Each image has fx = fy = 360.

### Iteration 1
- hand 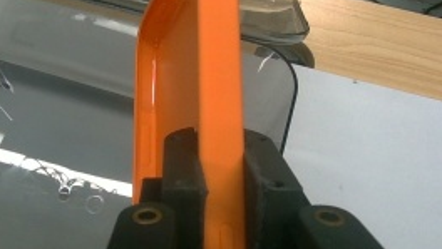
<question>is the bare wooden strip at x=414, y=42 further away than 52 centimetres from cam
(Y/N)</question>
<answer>N</answer>
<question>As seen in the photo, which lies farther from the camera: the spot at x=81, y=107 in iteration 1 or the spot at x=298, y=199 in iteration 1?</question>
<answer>The spot at x=81, y=107 in iteration 1</answer>
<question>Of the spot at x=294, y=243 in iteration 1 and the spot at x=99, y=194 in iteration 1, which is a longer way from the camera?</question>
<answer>The spot at x=99, y=194 in iteration 1</answer>

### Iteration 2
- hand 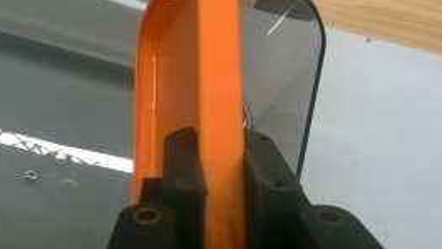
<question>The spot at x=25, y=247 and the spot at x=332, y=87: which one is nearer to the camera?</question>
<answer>The spot at x=25, y=247</answer>

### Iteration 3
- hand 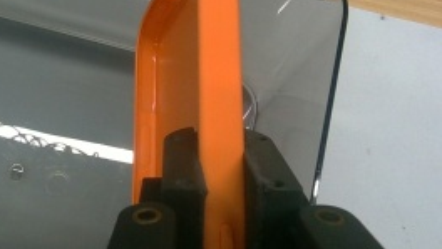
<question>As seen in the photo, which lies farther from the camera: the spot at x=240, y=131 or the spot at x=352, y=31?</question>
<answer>The spot at x=352, y=31</answer>
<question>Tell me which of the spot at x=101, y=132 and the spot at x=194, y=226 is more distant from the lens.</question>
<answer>The spot at x=101, y=132</answer>
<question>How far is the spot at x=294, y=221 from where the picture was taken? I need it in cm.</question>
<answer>~7.6 centimetres</answer>
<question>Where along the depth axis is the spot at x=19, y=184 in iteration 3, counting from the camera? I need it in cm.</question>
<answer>~17.2 centimetres</answer>
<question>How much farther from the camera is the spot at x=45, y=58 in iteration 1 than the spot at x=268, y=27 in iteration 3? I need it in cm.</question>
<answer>4.6 centimetres</answer>
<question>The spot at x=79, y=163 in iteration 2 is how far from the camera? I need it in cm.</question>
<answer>~19.7 centimetres</answer>
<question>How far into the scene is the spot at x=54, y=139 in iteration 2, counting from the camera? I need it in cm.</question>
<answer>~19.8 centimetres</answer>
